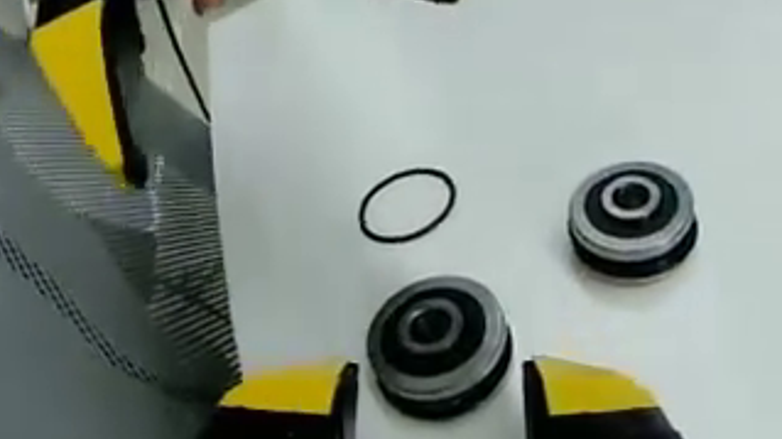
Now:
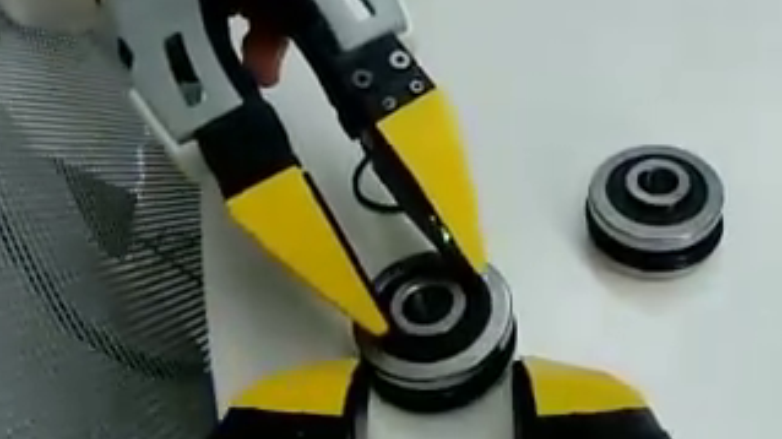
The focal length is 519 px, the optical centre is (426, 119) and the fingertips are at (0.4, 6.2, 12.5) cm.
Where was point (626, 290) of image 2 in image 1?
[611, 298]
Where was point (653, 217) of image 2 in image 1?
[628, 230]
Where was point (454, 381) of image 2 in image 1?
[456, 392]
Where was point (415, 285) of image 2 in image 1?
[419, 309]
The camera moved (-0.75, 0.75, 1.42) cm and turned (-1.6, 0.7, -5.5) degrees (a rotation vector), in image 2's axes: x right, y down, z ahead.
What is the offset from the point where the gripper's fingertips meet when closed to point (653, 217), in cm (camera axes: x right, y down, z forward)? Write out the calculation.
Same point in image 1: (628, 230)
Lens distortion: too large to triangulate
Estimated depth: about 13.3 cm
Right of the camera: about 6.3 cm
Down from the camera: about 2.7 cm
From the fingertips = (right, down, depth) - fingertips = (6.3, 2.7, 13.3) - (0.4, 6.2, 12.5) = (5.9, -3.5, 0.8) cm
Between the fingers? no
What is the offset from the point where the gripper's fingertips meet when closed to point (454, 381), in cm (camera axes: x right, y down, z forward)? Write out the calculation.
Same point in image 1: (456, 392)
Lens distortion: too large to triangulate
Estimated depth: about 11.0 cm
Right of the camera: about 0.6 cm
Down from the camera: about 6.1 cm
From the fingertips = (right, down, depth) - fingertips = (0.6, 6.1, 11.0) - (0.4, 6.2, 12.5) = (0.2, -0.1, -1.5) cm
Between the fingers? yes
